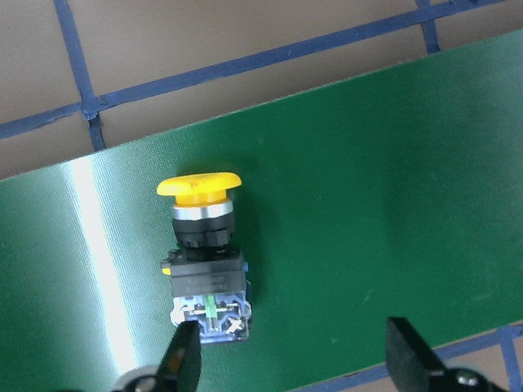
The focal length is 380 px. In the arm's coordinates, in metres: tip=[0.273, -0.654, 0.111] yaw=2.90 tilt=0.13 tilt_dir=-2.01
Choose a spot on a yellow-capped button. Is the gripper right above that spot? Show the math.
Yellow-capped button: pixel (194, 189)
Spot straight below the gripper: (283, 306)
Offset right in the picture ≈ -0.042 m
Offset up in the picture ≈ 0.062 m
Picture right, in the arm's axes = (cos(yaw), sin(yaw)) = (cos(2.90), sin(2.90)) = (-0.971, 0.239)
Picture up, in the arm's axes = (-sin(yaw), cos(yaw)) = (-0.239, -0.971)
Move = offset right × picture right + offset up × picture up = -0.042 × (-0.971, 0.239) + 0.062 × (-0.239, -0.971) = (0.026, -0.070) m
Goal = tip + move = (0.273, -0.654) + (0.026, -0.070) = (0.299, -0.724) m
Distance to move = √(0.026² + (-0.070)²) = 0.075 m
Lined up (within 0.02 m)? 0.075 ≥ 0.02, so no
